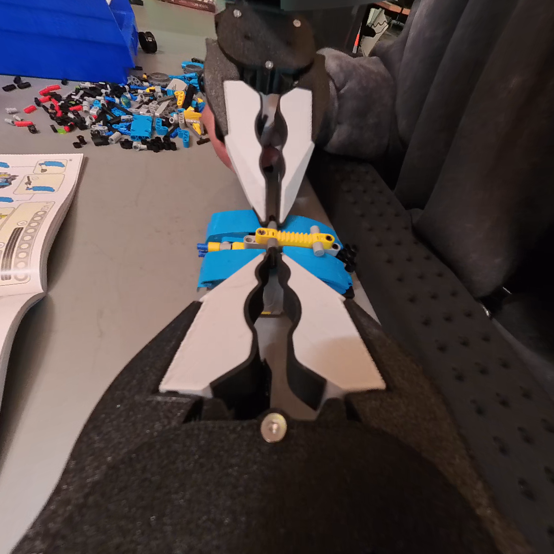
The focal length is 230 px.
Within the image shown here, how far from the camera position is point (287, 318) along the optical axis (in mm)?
196

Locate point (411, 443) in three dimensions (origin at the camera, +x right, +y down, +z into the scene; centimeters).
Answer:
(3.0, 3.8, 5.2)

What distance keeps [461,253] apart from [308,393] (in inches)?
9.13

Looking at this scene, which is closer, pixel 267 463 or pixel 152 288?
pixel 267 463

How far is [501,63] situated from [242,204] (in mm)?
241

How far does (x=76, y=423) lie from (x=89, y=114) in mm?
385

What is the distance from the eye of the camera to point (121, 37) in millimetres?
336

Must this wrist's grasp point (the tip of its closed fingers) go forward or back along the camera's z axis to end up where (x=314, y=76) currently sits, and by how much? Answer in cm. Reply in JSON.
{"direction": "forward", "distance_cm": 2.1}

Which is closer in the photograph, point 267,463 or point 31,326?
point 267,463

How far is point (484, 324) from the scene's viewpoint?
0.659 feet

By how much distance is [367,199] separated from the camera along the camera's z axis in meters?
0.281

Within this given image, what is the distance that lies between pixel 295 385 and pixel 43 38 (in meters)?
0.545

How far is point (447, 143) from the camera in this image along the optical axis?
0.241 meters

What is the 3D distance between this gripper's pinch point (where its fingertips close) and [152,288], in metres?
0.112

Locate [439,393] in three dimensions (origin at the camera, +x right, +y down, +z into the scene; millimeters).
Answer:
(112, 80, 161)

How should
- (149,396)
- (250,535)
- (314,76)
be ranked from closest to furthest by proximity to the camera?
(250,535) → (149,396) → (314,76)

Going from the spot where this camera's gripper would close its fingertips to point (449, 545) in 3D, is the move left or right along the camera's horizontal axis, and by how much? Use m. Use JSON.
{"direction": "right", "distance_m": 0.028}

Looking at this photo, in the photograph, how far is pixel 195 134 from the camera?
33.6cm

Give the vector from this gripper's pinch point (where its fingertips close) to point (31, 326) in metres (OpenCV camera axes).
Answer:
(-0.169, 0.049, 0.008)

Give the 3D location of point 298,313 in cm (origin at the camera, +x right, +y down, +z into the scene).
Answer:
(0.9, 1.5, 9.8)

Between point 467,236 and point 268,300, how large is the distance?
19.8 centimetres

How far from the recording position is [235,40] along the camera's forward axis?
0.532 feet

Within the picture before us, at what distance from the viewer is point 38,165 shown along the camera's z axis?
0.245m

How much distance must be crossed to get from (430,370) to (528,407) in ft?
0.228

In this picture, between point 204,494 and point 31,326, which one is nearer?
point 204,494

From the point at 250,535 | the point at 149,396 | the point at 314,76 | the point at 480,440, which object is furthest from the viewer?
the point at 314,76

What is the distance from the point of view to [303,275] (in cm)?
11.1
